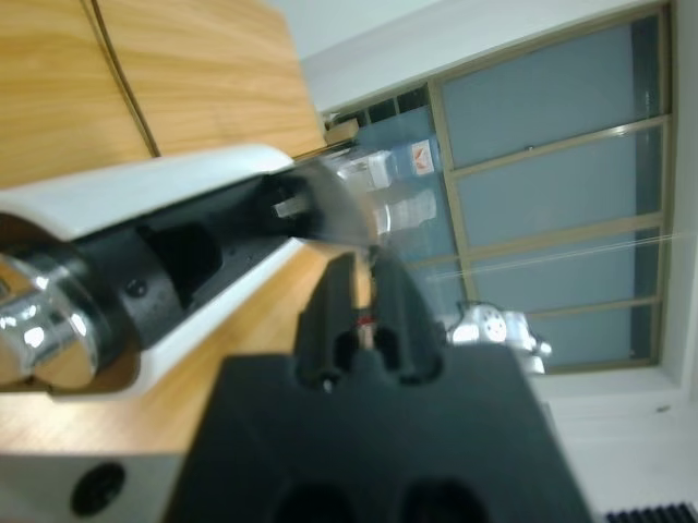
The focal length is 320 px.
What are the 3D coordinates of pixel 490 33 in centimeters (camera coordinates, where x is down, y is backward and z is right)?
(-147.1, -188.9, 78.8)

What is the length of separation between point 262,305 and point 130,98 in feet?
1.066

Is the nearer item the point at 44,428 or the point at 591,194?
the point at 44,428

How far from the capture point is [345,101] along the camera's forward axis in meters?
2.241

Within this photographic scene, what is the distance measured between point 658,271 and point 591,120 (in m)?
1.220

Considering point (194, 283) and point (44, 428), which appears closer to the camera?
point (194, 283)

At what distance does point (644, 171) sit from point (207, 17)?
2.707 metres

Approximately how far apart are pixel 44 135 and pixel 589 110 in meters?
2.724

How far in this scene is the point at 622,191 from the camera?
2.208m

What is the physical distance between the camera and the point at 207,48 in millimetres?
518

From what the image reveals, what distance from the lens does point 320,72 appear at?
219.4 centimetres

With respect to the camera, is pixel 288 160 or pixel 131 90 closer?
pixel 288 160

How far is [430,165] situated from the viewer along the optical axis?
92.72 inches

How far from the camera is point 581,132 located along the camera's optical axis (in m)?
2.137

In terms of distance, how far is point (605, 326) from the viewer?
2.626 m

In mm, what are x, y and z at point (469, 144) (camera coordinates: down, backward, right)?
(-995, -2330, 813)

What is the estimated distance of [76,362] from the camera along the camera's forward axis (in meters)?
0.133
